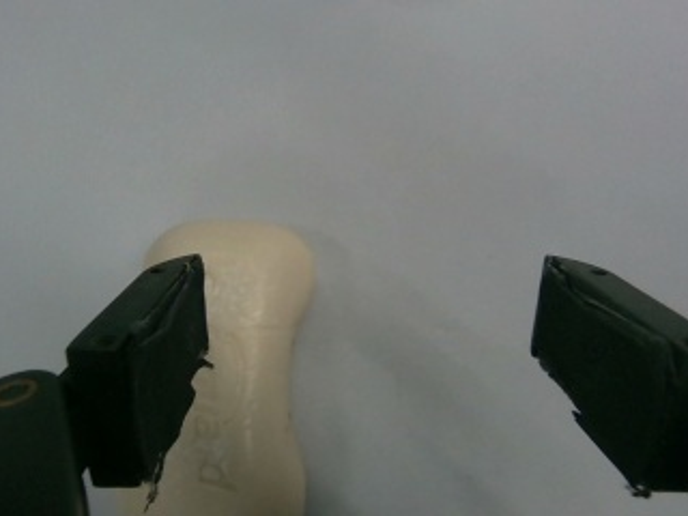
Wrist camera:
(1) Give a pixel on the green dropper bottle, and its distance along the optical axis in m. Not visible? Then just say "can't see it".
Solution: can't see it
(2) Locate the soap with one point. Not visible? Then just say "can't see it".
Solution: (256, 312)
